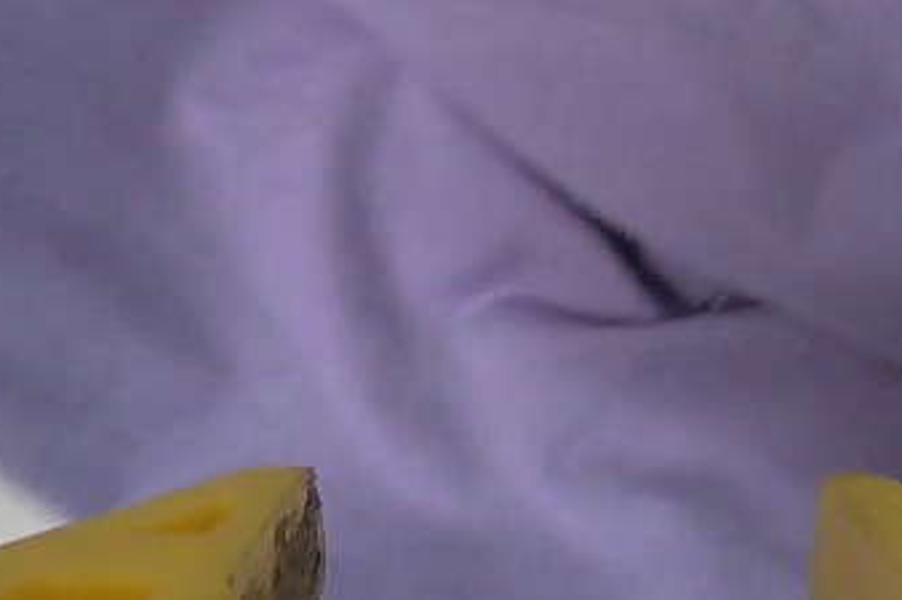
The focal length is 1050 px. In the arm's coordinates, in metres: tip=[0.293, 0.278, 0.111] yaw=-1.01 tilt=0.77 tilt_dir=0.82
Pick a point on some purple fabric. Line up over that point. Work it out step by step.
Purple fabric: pixel (471, 174)
Going straight down, the gripper lands at: (688, 485)
Offset right in the picture ≈ -0.037 m
Offset up in the picture ≈ 0.054 m
Picture right, in the arm's axes = (cos(yaw), sin(yaw)) = (cos(-1.01), sin(-1.01)) = (0.532, -0.847)
Picture up, in the arm's axes = (-sin(yaw), cos(yaw)) = (0.847, 0.532)
Move = offset right × picture right + offset up × picture up = -0.037 × (0.532, -0.847) + 0.054 × (0.847, 0.532) = (0.026, 0.060) m
Target = tip + move = (0.293, 0.278) + (0.026, 0.060) = (0.319, 0.338) m
Distance to move = √(0.026² + 0.060²) = 0.065 m
Already lined up (within 0.02 m)? 0.065 ≥ 0.02, so no
